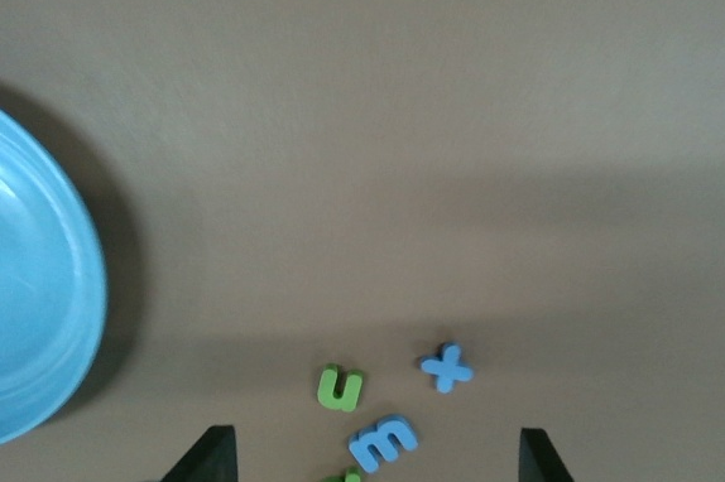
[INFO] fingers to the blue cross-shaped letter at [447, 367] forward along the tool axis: 116 millimetres
